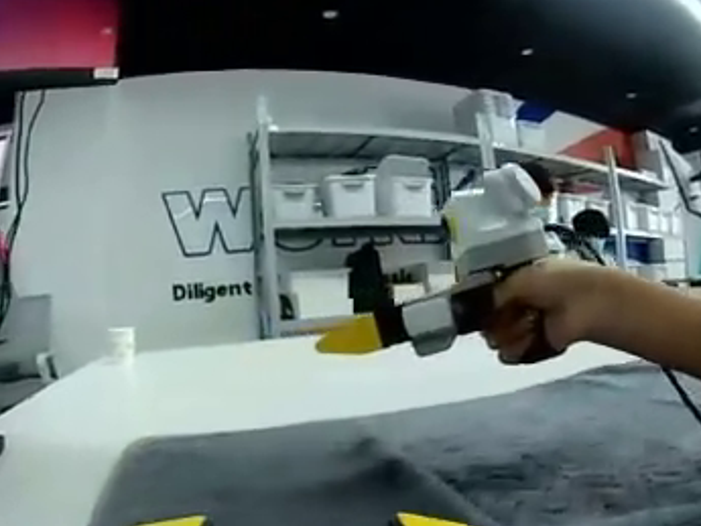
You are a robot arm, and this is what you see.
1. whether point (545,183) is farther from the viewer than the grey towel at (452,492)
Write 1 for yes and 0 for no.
1
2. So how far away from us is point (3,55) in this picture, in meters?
roughly 0.349 m
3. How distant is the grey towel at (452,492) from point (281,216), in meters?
roughly 2.351 m
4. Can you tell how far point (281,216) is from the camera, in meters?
roughly 2.502 m
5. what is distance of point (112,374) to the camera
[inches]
roughly 29.4 in
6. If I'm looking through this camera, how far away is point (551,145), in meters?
roughly 3.945 m
